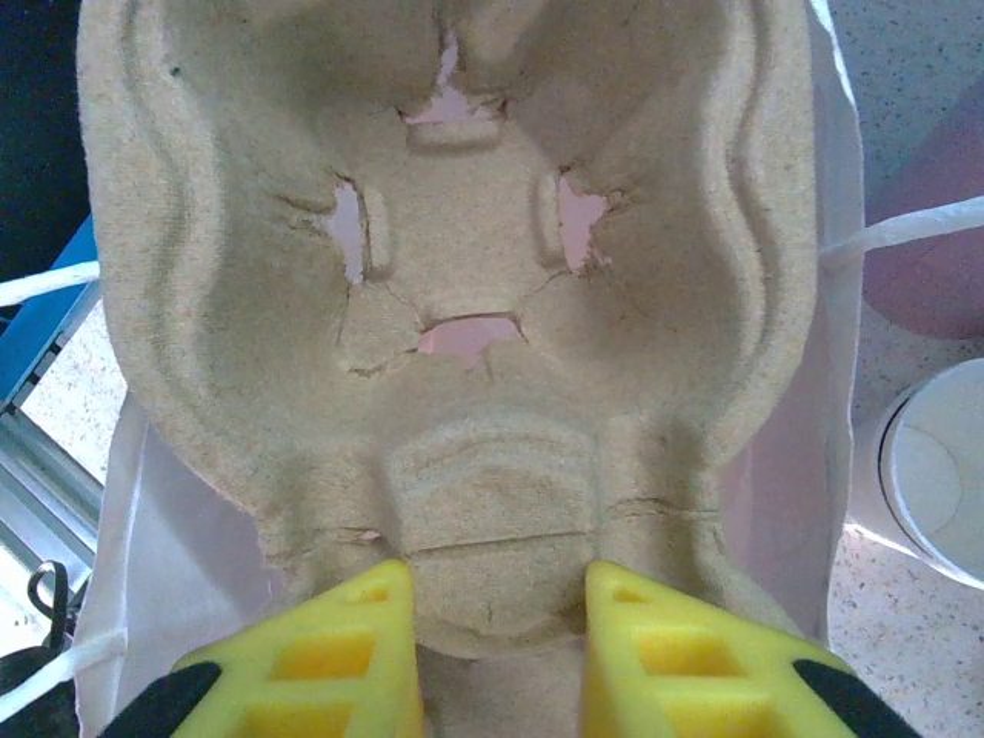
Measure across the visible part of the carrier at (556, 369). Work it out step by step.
Physical size ~ 9.3 cm
Opposite edges: (123, 369), (795, 369)
Size in pixels = 795 - 123 = 672 px
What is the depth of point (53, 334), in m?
0.490
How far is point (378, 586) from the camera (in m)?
0.082
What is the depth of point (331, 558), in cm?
9.4
